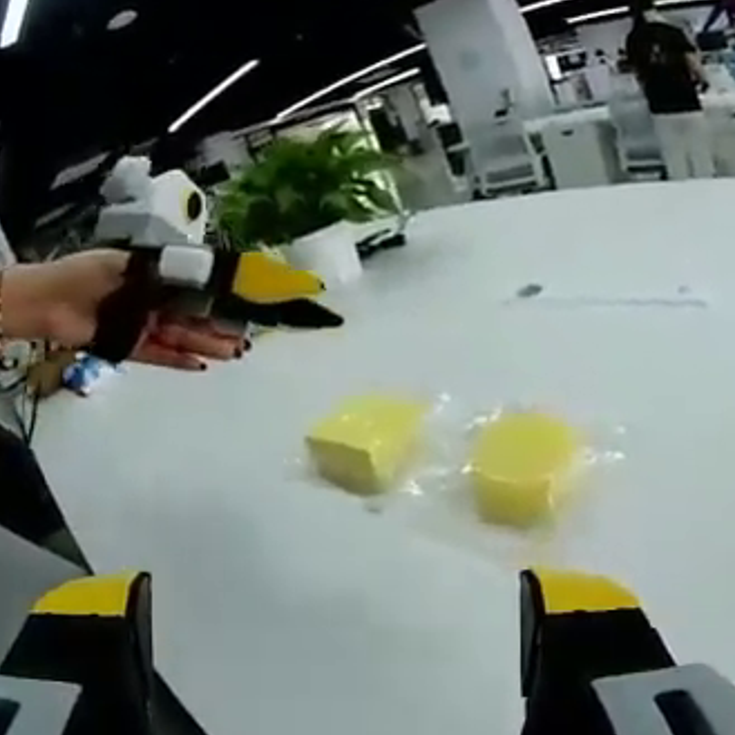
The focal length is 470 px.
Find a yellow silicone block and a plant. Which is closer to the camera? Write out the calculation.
Yellow silicone block: pixel (363, 443), depth ≈ 38.4 cm
Plant: pixel (309, 186), depth ≈ 83.2 cm
Depths: 38.4 < 83.2
Closer: yellow silicone block
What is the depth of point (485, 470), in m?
0.303
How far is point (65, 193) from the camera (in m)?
4.732
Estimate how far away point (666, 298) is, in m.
0.439
